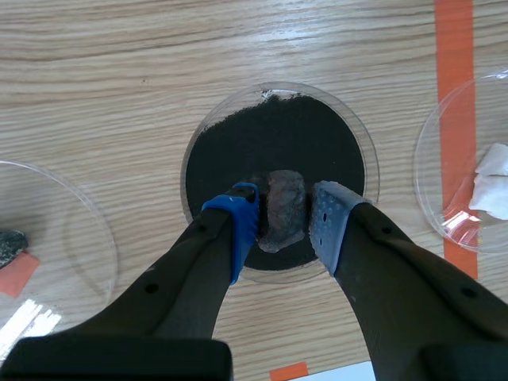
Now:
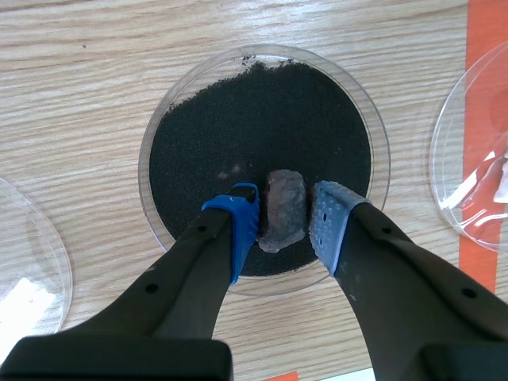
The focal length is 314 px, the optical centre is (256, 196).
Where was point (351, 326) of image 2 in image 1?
[353, 319]
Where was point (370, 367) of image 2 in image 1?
[370, 363]
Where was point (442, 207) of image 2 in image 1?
[426, 213]
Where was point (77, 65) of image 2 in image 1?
[136, 95]
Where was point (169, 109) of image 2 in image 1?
[204, 130]
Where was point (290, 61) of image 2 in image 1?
[299, 94]
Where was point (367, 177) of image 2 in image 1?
[361, 187]
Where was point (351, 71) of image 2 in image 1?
[347, 103]
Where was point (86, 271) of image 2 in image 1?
[128, 262]
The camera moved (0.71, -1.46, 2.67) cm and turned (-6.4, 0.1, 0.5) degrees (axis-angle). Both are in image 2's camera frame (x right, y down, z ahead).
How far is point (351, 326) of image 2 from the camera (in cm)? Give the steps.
Same point in image 1: (353, 319)
Lens distortion: small
Without the rotation = (353, 319) rotated by (6.4, -0.1, -0.5) degrees = (350, 279)
Shift in y = 279 - 326 = -47 px
Pixels from centre = 279 - 196 = 83 px
Depth = (focal length × move down - pixels from centre × move ahead) / shift = (314 × (-1.46) - 83 × 2.67) / (-47) = (-458.44 - 221.61) / (-47) = -680.05 / (-47) = 14.5 cm
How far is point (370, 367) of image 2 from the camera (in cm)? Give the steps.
Same point in image 1: (370, 363)
Lens distortion: small
Without the rotation = (370, 363) rotated by (6.4, -0.1, -0.5) degrees = (365, 319)
Shift in y = 319 - 367 = -48 px
Pixels from centre = 319 - 196 = 123 px
Depth = (focal length × move down - pixels from centre × move ahead) / shift = (314 × (-1.46) - 123 × 2.67) / (-48) = (-458.44 - 328.41) / (-48) = -786.85 / (-48) = 16.4 cm
